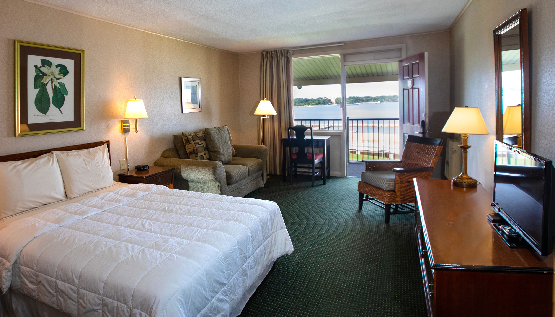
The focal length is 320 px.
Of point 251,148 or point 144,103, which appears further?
point 251,148

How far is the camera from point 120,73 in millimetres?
3775

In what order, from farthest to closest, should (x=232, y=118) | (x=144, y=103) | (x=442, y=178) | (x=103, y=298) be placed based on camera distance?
(x=232, y=118) → (x=442, y=178) → (x=144, y=103) → (x=103, y=298)

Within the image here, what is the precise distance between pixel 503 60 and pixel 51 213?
343cm

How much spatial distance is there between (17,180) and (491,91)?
3913 mm

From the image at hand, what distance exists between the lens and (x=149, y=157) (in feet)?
13.9

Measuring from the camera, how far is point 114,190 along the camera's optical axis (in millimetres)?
2930

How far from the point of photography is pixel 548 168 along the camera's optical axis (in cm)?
122

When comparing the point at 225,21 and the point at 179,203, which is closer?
the point at 179,203

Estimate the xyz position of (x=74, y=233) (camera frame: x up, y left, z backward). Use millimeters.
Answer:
(-465, 1263, -1985)

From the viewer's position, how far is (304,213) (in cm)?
394

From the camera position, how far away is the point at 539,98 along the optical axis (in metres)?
1.79

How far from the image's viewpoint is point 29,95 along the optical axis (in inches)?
114

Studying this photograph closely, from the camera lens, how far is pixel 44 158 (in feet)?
9.06

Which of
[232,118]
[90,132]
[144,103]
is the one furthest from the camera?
[232,118]

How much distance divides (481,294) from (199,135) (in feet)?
13.2

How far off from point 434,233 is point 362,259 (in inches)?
45.3

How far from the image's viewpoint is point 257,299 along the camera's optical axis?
2.22 meters

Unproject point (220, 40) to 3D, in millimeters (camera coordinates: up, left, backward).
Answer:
(1832, 886, -4957)

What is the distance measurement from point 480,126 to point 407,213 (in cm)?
148

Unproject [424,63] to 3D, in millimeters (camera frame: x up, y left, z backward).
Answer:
(1269, -1957, -4238)

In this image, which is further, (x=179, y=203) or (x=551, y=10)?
(x=179, y=203)

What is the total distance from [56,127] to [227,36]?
2.59m
